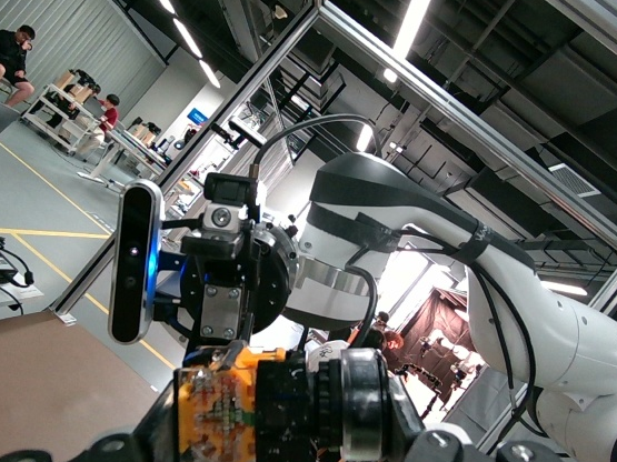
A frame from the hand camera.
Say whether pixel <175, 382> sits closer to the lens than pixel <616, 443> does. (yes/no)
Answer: yes
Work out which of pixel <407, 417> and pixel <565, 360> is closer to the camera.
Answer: pixel <407, 417>
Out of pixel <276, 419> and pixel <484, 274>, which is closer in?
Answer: pixel <276, 419>
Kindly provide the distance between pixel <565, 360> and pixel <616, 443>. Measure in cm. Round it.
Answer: 9 centimetres
